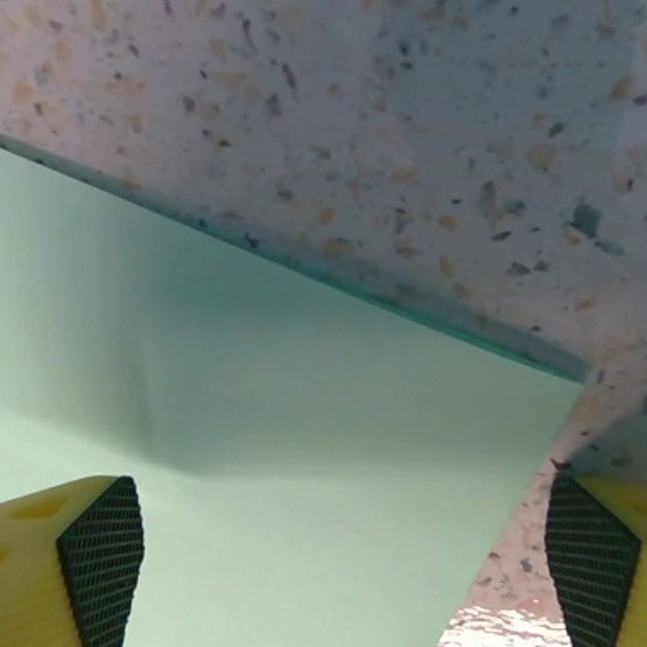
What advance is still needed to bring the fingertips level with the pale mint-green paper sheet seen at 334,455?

0.7 centimetres.

